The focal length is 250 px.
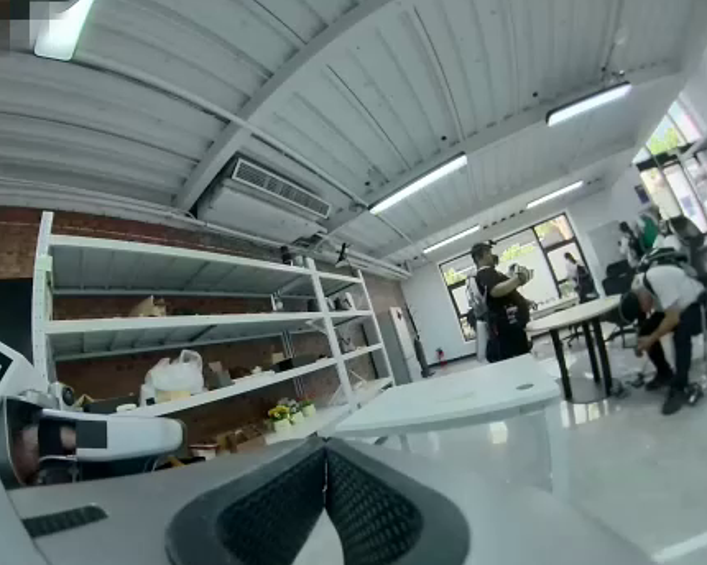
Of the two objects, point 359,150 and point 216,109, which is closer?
point 216,109

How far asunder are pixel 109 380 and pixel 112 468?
1790 millimetres

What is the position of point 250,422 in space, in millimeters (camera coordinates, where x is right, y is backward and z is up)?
(-866, -1782, -1189)

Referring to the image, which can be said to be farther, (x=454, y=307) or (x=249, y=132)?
(x=454, y=307)

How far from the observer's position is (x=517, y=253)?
5488 mm

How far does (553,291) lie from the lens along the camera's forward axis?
4994 mm

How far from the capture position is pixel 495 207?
4.720 meters

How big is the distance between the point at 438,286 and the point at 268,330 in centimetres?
498.6

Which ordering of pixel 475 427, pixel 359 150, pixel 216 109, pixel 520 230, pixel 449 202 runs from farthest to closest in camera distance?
pixel 520 230 → pixel 449 202 → pixel 359 150 → pixel 216 109 → pixel 475 427

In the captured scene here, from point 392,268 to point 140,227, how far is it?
4.791 metres

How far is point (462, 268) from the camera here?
598.9 cm

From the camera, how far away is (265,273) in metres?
2.017

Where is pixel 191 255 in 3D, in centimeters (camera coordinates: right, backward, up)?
(-99.6, -136.2, 19.5)

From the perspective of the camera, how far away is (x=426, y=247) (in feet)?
18.377

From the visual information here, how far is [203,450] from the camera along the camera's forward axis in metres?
1.127

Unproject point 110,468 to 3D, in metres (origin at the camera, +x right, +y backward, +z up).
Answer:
(-0.169, -0.095, -0.126)

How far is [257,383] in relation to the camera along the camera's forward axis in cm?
135.2

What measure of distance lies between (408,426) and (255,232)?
2525 millimetres

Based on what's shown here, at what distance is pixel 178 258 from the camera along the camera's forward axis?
1.320m

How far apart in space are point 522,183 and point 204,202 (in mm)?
4867

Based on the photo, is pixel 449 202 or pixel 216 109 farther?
pixel 449 202

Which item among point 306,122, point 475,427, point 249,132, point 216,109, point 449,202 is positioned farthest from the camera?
point 449,202

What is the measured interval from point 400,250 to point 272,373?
13.625 ft
